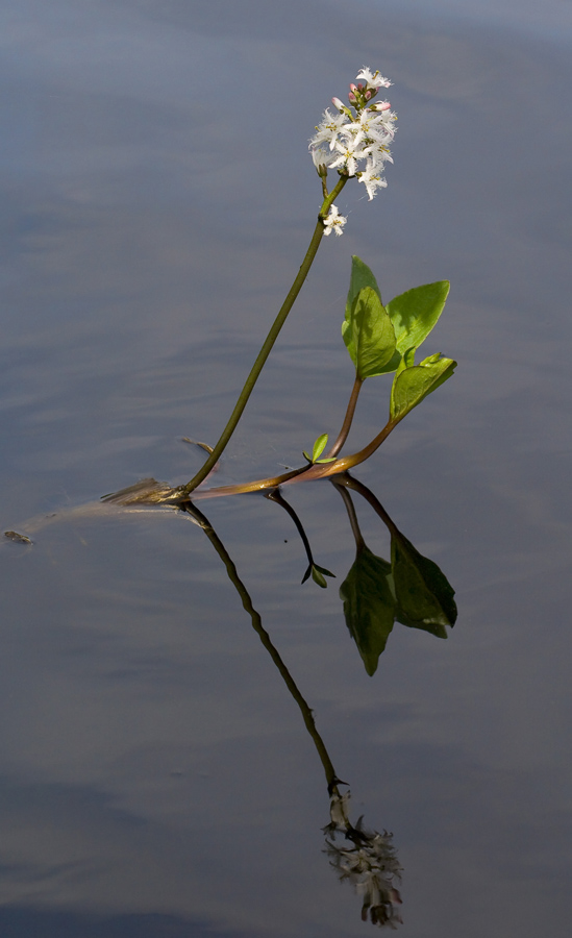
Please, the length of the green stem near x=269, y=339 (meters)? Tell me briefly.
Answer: Around 0.185 m, longest side.
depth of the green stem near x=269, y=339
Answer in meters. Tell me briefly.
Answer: The camera is 0.741 m from the green stem near x=269, y=339.
